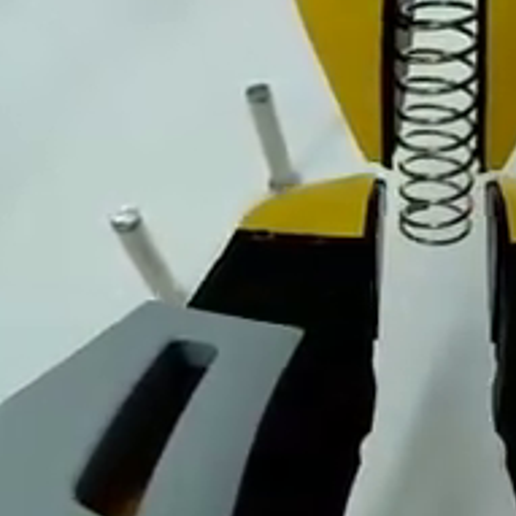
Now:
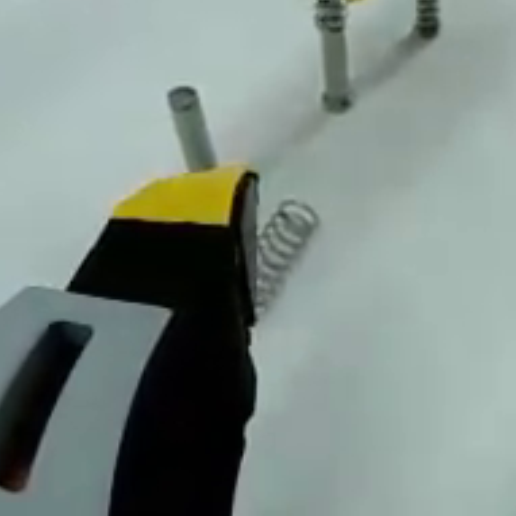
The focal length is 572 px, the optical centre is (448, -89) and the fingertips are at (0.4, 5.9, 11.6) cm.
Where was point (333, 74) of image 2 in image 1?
[274, 153]
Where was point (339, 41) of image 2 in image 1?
[269, 114]
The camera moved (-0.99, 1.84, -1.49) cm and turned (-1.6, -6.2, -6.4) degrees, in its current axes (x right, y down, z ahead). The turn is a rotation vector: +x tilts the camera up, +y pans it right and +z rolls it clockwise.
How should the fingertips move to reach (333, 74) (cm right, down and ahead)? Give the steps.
Match in image 1: (274, 153)
Lens distortion: too large to triangulate
Depth by eye ≈ 26.2 cm
Right of the camera ≈ -5.5 cm
Down from the camera ≈ 7.8 cm
From the fingertips = (right, down, depth) − fingertips = (-5.5, 7.8, 26.2) − (0.4, 5.9, 11.6) = (-5.9, 1.9, 14.6) cm
Is that point where the fingertips would close? no
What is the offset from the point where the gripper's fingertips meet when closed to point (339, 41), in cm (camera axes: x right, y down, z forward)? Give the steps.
Match in image 1: (269, 114)
Lens distortion: too large to triangulate
Depth by eye ≈ 25.7 cm
Right of the camera ≈ -5.1 cm
Down from the camera ≈ 6.0 cm
From the fingertips = (right, down, depth) − fingertips = (-5.1, 6.0, 25.7) − (0.4, 5.9, 11.6) = (-5.5, 0.1, 14.1) cm
Is that point where the fingertips would close? no
